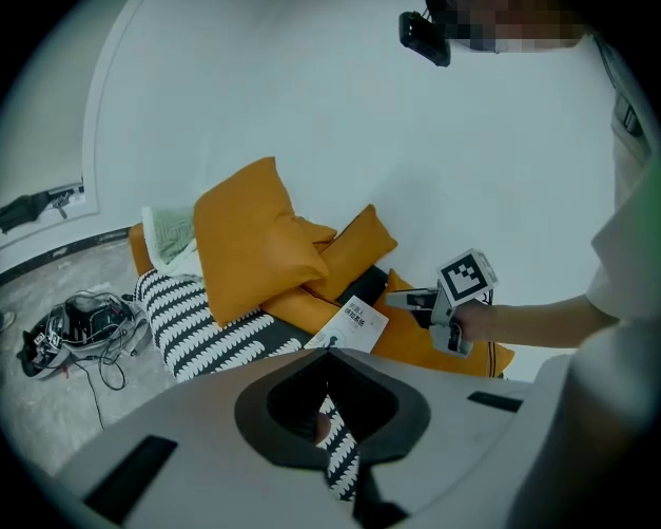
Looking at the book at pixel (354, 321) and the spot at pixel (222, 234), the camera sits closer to the spot at pixel (222, 234).
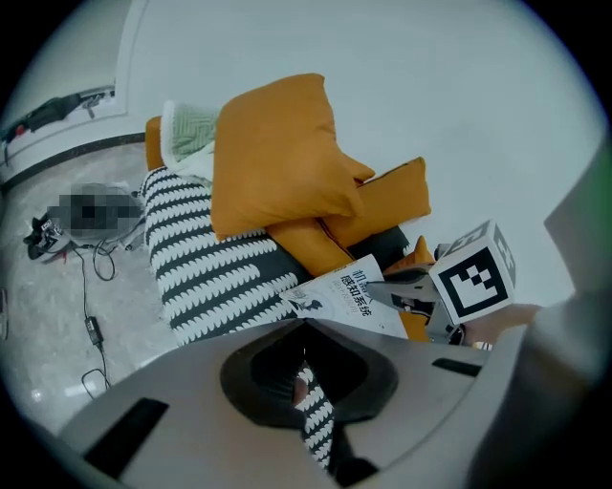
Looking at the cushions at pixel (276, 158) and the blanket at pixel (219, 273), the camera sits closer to the cushions.
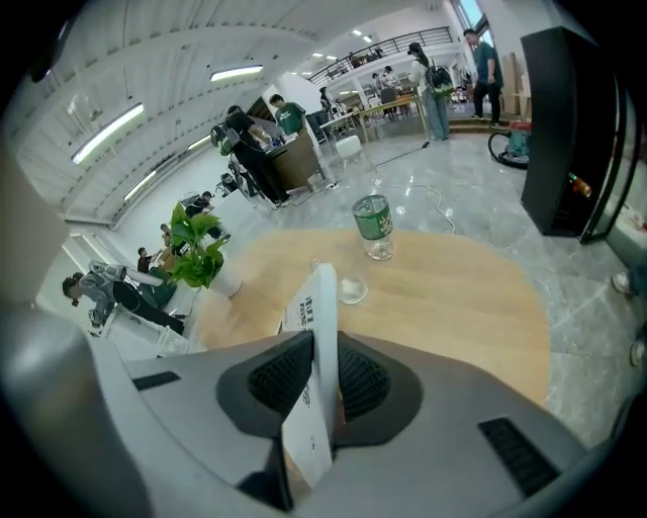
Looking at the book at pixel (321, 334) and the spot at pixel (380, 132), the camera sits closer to the book at pixel (321, 334).
